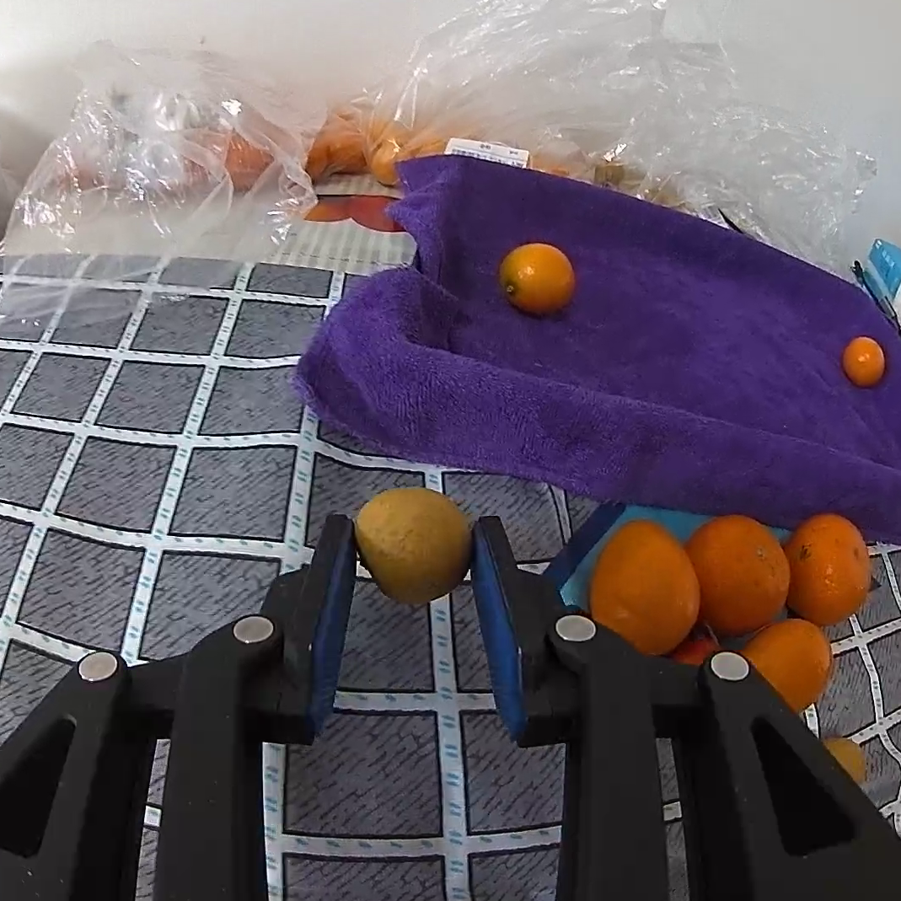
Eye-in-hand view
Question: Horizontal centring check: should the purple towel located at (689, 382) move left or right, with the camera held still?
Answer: Left.

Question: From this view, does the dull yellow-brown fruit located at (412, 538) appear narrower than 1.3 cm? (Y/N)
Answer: N.

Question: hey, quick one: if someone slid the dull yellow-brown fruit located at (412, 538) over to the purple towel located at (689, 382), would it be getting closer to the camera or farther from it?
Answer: Farther.

